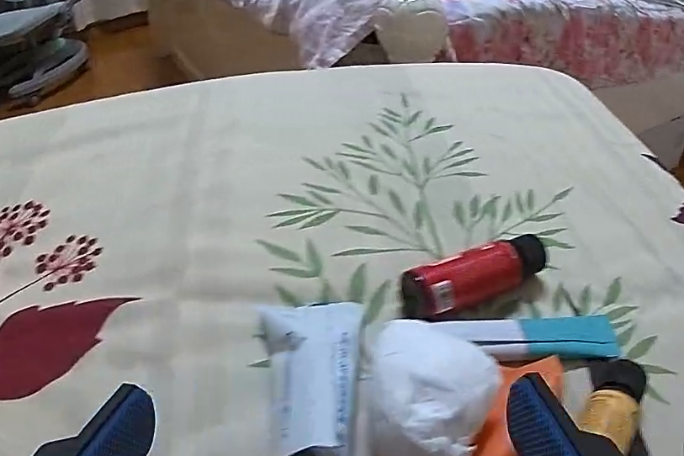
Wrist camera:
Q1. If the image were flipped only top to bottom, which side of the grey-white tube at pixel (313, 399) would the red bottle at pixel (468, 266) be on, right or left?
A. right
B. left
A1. A.

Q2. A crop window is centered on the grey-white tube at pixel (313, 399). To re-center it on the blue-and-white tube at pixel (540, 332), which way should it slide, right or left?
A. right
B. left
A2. A.

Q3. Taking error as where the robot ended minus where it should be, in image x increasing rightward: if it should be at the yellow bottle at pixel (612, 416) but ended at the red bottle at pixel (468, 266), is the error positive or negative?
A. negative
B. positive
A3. A.

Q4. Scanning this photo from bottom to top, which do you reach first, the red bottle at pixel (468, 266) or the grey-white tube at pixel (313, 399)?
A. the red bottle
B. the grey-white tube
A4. B.

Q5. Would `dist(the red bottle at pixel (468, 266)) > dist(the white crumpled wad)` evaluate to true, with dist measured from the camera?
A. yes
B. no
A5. A.

